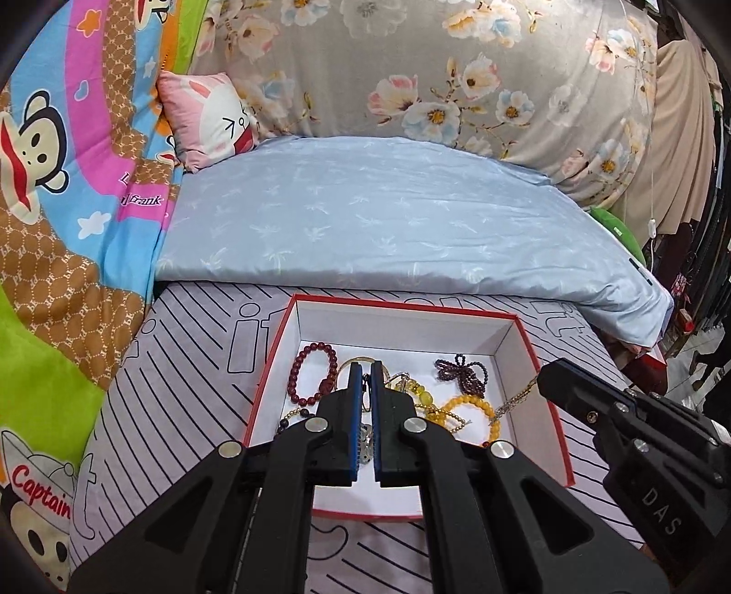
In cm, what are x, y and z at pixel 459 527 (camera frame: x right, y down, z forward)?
(1.9, 4.8, 4.1)

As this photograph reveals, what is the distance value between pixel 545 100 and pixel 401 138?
630mm

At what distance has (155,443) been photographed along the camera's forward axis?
0.575 feet

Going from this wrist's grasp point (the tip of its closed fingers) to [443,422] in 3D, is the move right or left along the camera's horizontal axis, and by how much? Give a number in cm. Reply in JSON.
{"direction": "right", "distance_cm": 7.0}

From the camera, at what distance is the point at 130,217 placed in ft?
1.094

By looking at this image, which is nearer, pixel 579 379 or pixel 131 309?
pixel 579 379

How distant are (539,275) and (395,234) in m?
0.243

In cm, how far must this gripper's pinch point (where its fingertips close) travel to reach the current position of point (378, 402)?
4.1

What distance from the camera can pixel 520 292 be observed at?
0.377 metres

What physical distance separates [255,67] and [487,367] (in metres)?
1.112

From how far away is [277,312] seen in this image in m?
0.325

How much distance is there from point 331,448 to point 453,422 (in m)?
0.198

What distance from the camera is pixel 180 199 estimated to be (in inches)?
18.87

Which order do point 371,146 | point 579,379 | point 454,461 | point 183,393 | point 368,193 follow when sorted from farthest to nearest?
point 371,146 → point 368,193 → point 183,393 → point 579,379 → point 454,461

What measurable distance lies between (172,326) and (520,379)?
0.395m

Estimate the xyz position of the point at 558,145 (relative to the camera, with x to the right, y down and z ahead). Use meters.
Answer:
(0.788, -0.619, 0.829)

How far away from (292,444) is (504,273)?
38.6 centimetres

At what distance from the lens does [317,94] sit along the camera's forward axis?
2.634ft

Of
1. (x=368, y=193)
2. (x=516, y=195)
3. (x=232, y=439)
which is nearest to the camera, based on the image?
(x=232, y=439)

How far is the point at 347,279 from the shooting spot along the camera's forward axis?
0.348m

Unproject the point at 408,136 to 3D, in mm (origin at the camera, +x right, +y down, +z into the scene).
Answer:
(163, -619, 952)

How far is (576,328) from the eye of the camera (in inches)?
13.71

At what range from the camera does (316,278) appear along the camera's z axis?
0.344m

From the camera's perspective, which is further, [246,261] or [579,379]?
[246,261]

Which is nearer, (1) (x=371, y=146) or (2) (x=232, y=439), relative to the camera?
(2) (x=232, y=439)

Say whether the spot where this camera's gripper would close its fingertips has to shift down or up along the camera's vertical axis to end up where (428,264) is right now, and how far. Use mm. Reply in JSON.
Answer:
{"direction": "up", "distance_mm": 78}

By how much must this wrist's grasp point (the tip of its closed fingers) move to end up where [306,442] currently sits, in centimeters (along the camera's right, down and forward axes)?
(-1.7, 0.6, -6.0)
